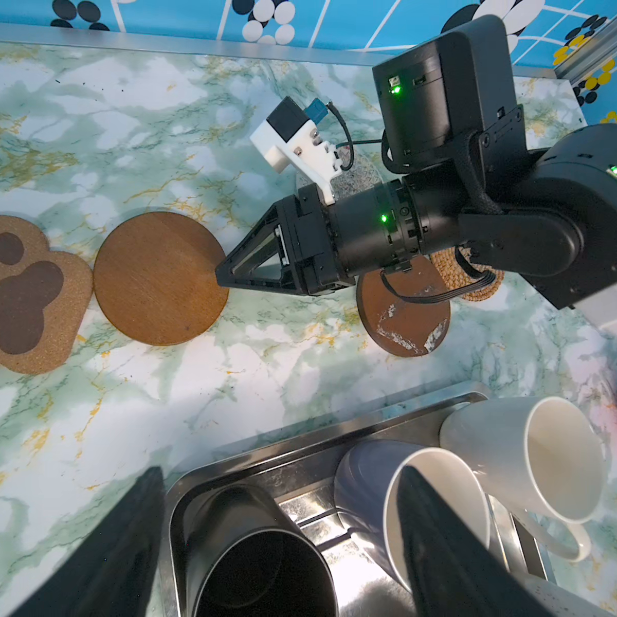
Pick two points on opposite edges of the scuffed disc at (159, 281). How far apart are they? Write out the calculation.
True span ~ 10.9 cm
Opposite edges: (153, 212), (165, 345)
Span in the image = sqrt((165 - 153)**2 + (345 - 212)**2) = 134 px
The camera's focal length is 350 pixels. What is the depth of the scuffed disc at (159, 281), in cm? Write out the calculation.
Distance from the camera = focal length * true span / span in the image = 350 * 10.9 / 134 = 28.5 cm
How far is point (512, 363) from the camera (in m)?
0.398
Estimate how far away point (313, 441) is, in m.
0.297
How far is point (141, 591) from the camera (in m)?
0.081
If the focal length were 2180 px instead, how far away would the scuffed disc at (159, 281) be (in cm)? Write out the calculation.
Distance from the camera = focal length * true span / span in the image = 2180 * 10.9 / 134 = 177.3 cm
